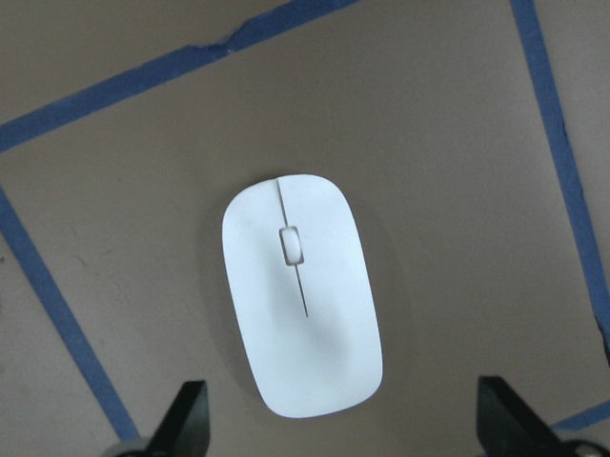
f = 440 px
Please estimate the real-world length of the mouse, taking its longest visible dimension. 11.3 cm.
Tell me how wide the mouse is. 5.7 cm.
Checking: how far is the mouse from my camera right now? 18.1 cm.
